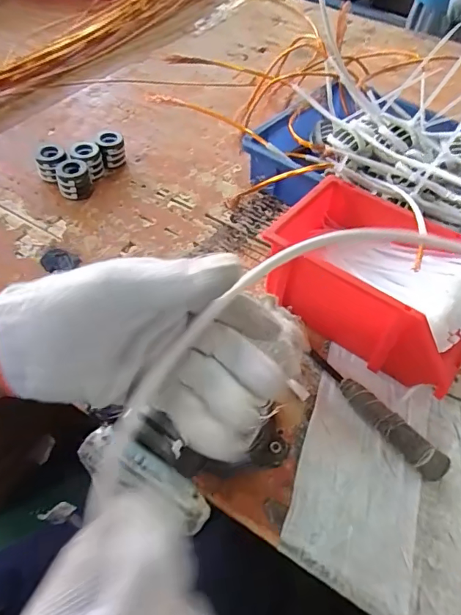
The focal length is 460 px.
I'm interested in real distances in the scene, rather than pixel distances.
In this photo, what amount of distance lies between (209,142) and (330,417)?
56.4cm

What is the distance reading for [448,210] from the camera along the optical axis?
0.629 m

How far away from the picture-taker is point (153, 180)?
0.761m

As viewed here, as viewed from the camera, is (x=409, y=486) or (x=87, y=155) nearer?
(x=409, y=486)

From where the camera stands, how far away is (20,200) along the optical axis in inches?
27.83

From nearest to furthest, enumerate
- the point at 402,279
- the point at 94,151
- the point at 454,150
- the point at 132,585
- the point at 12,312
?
1. the point at 132,585
2. the point at 12,312
3. the point at 402,279
4. the point at 454,150
5. the point at 94,151

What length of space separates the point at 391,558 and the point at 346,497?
6.4cm

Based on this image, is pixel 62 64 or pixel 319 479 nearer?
pixel 319 479

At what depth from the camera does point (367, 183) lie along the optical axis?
62.3 centimetres

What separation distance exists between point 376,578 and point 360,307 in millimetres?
259

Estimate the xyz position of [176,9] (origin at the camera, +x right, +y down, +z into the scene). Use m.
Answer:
(-0.144, -0.781, 1.218)

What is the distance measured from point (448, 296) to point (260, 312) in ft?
0.956

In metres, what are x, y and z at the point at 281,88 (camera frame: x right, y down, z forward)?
(0.097, -0.420, 0.890)

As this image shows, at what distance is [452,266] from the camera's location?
521mm

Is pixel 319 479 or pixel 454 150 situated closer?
pixel 319 479

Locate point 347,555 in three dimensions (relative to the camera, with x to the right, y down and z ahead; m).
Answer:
(0.108, 0.230, 0.418)

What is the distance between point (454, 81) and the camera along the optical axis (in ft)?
3.327

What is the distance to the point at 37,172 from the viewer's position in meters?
0.747

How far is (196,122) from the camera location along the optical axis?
87.6 cm

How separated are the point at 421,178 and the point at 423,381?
0.929ft

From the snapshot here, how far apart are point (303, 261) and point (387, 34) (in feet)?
3.554

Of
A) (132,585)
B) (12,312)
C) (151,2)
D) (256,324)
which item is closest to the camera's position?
(132,585)

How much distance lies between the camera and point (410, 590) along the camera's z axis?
0.402m
